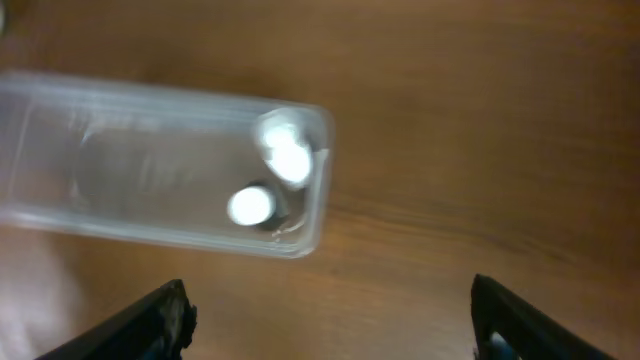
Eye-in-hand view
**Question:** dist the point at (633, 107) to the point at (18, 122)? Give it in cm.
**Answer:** 74.2

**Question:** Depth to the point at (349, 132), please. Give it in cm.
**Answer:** 38.5

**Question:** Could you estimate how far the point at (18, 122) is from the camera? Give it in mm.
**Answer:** 397

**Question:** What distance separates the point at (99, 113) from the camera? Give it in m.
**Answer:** 0.396

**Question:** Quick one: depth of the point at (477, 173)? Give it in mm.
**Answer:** 376

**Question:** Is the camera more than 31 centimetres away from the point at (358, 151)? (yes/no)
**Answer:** yes

